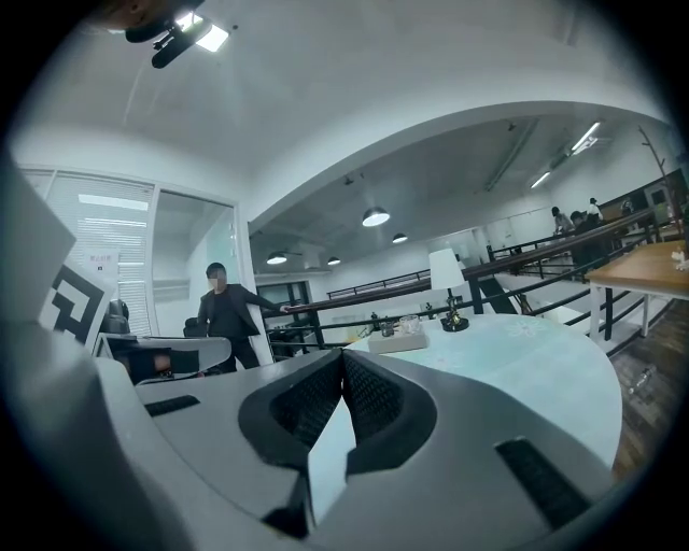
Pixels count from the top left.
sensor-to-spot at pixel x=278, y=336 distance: 5.24 m.
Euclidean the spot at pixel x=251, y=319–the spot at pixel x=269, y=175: 1.66 m.
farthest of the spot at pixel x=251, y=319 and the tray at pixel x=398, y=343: The spot at pixel x=251, y=319.
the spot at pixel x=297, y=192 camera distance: 1.53 m.
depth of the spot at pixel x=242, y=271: 1.63 m.
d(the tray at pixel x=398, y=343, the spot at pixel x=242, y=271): 1.72 m.
